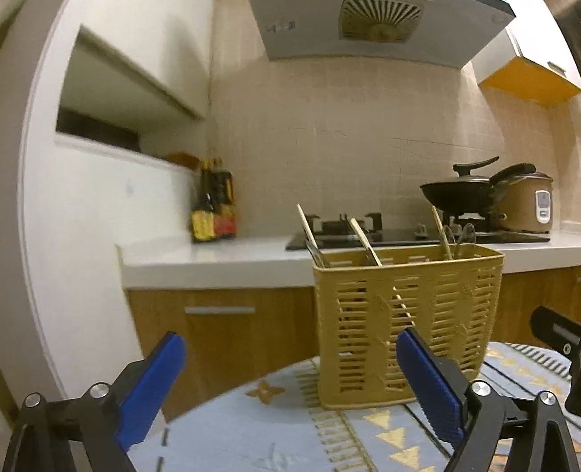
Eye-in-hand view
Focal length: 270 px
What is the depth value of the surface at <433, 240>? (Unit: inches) 21.4
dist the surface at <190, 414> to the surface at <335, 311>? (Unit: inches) 7.4
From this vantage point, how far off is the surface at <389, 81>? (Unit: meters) 0.977
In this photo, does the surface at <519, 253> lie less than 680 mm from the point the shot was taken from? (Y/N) Y
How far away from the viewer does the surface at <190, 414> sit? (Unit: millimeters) 227
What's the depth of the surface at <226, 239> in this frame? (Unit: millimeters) 918
